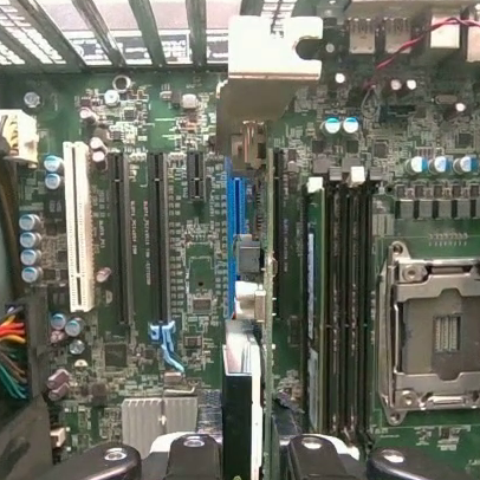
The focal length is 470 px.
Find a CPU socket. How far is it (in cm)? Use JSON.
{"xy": [445, 309], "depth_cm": 25.3}
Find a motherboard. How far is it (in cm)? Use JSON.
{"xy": [427, 179], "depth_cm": 24.9}
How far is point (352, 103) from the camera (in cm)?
24.4
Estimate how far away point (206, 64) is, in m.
0.236
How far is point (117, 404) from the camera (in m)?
0.255
